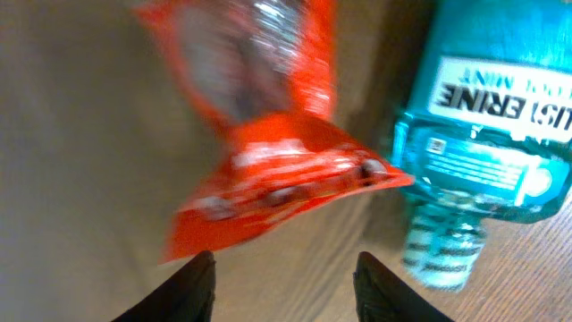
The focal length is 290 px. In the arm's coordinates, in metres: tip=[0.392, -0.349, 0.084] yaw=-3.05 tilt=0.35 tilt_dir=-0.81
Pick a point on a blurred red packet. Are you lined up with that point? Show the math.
Blurred red packet: at (269, 170)
Spot straight below the gripper: (315, 195)
Offset right in the picture ≈ -0.013 m
Offset up in the picture ≈ 0.025 m
Picture right, in the arm's axes = (cos(yaw), sin(yaw)) = (cos(-3.05), sin(-3.05)) = (-0.996, -0.091)
Picture up, in the arm's axes = (-sin(yaw), cos(yaw)) = (0.091, -0.996)
Move = offset right * picture right + offset up * picture up = -0.013 * (-0.996, -0.091) + 0.025 * (0.091, -0.996) = (0.015, -0.024) m
New position = tip + move = (0.392, -0.349) + (0.015, -0.024) = (0.407, -0.373) m
Length of the move = sqrt(0.015^2 + (-0.024)^2) = 0.028 m
Lined up (within 0.02 m)? 0.028 >= 0.02, so no
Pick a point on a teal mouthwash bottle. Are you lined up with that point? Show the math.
Teal mouthwash bottle: at (483, 134)
Spot straight below the gripper: (315, 195)
Offset right in the picture ≈ 0.074 m
Offset up in the picture ≈ 0.041 m
Picture right, in the arm's axes = (cos(yaw), sin(yaw)) = (cos(-3.05), sin(-3.05)) = (-0.996, -0.091)
Picture up, in the arm's axes = (-sin(yaw), cos(yaw)) = (0.091, -0.996)
Move = offset right * picture right + offset up * picture up = 0.074 * (-0.996, -0.091) + 0.041 * (0.091, -0.996) = (-0.070, -0.048) m
New position = tip + move = (0.392, -0.349) + (-0.070, -0.048) = (0.322, -0.397) m
Length of the move = sqrt((-0.070)^2 + (-0.048)^2) = 0.085 m
Lined up (within 0.02 m)? 0.085 >= 0.02, so no
